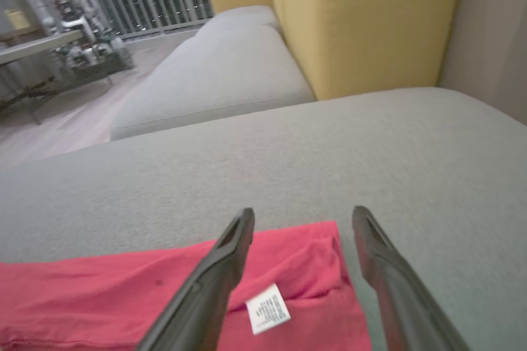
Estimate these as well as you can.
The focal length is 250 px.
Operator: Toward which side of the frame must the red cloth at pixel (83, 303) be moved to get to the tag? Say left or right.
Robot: right
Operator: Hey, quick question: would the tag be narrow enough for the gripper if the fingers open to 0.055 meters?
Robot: yes
